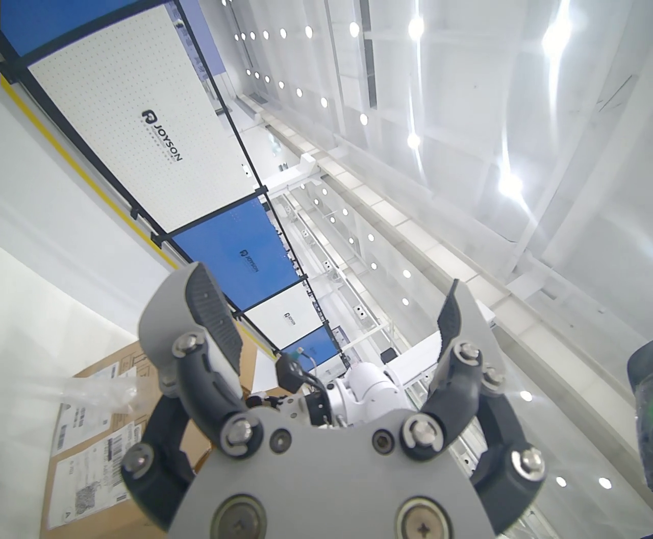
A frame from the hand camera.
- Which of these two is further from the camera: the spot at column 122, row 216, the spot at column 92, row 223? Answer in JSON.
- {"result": "spot at column 122, row 216"}
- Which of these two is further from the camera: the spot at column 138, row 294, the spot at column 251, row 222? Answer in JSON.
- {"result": "spot at column 251, row 222"}
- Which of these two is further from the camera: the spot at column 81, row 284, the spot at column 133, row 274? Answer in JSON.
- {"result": "spot at column 133, row 274"}
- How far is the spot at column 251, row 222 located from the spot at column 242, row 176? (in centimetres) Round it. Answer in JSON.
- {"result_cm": 51}
